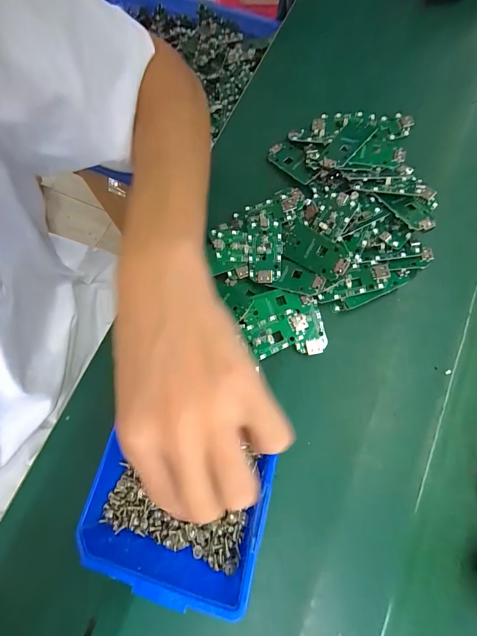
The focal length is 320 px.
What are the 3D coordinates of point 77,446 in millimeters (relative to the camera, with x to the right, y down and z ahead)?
(-149, 118, 296)

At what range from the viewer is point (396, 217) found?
285mm

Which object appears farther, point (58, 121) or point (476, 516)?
point (476, 516)

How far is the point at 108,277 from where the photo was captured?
443mm

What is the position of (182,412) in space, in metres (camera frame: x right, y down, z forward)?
(-0.026, 0.044, 0.148)

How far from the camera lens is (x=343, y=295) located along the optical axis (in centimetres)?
28.2

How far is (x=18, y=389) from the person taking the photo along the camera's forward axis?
25.8 centimetres

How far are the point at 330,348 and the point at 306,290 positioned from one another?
55 millimetres

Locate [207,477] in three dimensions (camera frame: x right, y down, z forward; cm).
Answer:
(-1.4, 7.4, 14.8)

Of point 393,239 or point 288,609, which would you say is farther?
point 393,239

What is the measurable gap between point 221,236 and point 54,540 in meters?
0.315

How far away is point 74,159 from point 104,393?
19.6 cm

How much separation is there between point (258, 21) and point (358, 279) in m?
0.668

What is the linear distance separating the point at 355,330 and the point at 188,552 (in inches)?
8.39

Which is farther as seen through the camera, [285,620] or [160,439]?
[285,620]

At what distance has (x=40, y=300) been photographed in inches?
12.47

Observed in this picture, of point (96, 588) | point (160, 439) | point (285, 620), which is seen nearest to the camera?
point (160, 439)

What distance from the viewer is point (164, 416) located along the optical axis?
0.483 ft

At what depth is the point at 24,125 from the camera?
0.635 ft

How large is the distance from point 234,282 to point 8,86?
199 millimetres

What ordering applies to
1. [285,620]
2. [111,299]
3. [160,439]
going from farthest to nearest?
[111,299] → [285,620] → [160,439]

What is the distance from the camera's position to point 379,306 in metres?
0.283

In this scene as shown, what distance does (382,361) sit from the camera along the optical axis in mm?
274
